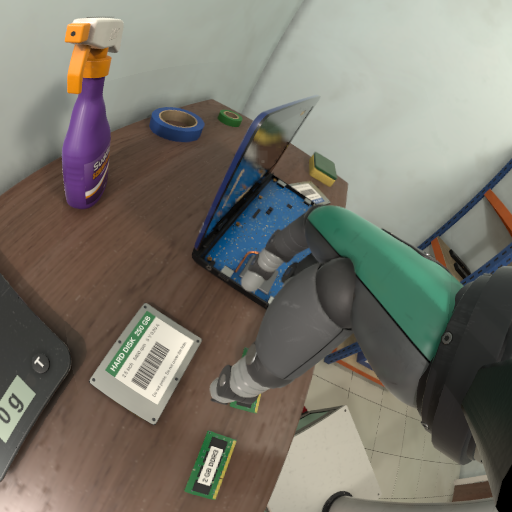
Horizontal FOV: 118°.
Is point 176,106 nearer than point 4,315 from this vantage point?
No

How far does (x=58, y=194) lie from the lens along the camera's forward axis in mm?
253

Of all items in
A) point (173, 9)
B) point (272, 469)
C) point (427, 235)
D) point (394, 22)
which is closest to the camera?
point (272, 469)

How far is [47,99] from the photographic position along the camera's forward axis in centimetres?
19.9

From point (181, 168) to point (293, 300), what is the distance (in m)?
0.357

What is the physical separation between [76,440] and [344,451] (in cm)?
94.1

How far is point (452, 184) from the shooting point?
0.801m

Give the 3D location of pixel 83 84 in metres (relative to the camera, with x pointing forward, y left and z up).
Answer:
(0.160, 0.168, 0.167)

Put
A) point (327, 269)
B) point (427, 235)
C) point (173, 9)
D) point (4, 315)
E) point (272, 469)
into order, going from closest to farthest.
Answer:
point (327, 269)
point (4, 315)
point (272, 469)
point (173, 9)
point (427, 235)

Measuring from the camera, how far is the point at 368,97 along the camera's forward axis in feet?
2.439

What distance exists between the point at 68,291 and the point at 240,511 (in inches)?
10.90

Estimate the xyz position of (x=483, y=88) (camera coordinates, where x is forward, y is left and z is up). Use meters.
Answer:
(0.497, -0.858, 0.632)

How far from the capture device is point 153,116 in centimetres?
40.4

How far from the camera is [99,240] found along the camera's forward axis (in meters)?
0.251

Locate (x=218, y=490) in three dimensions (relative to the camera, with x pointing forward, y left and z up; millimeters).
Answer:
(154, 34, -214)

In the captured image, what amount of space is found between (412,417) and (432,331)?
6.382 feet

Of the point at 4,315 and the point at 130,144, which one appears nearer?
the point at 4,315

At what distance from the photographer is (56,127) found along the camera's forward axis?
0.808 ft

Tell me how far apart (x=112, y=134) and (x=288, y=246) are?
398 millimetres

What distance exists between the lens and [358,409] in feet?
3.777

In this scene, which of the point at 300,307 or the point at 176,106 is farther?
the point at 176,106

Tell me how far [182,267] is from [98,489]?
0.255 meters

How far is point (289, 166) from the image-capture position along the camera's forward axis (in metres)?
0.555
